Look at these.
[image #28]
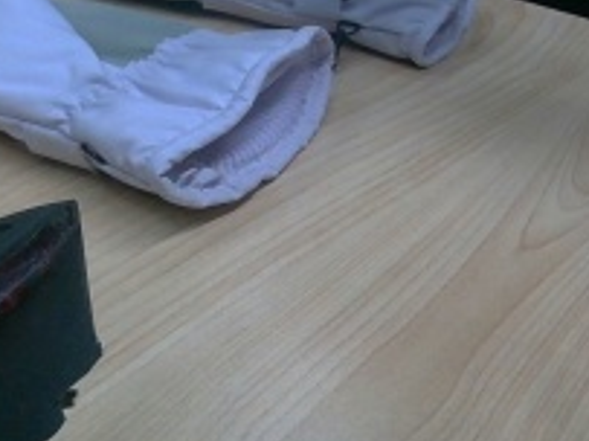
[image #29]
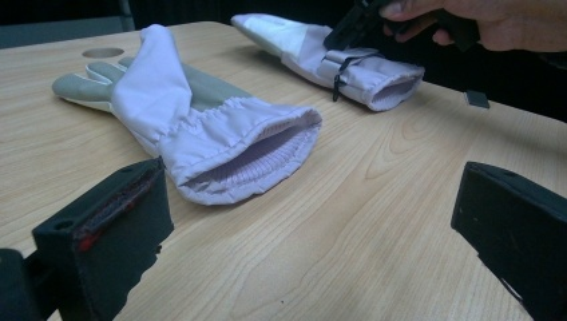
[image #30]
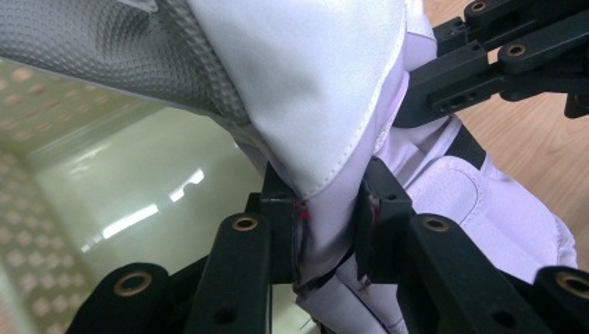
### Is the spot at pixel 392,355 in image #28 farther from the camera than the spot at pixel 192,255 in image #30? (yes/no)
no

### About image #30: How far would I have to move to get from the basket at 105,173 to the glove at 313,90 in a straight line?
0.238 metres

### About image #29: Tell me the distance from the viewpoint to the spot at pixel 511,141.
0.265 metres

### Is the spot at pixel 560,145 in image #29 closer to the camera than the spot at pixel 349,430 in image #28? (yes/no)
no

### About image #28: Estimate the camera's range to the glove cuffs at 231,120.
0.208 metres

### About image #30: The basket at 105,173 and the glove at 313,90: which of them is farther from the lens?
the basket

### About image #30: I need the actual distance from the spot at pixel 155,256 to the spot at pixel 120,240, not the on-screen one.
0.030 metres

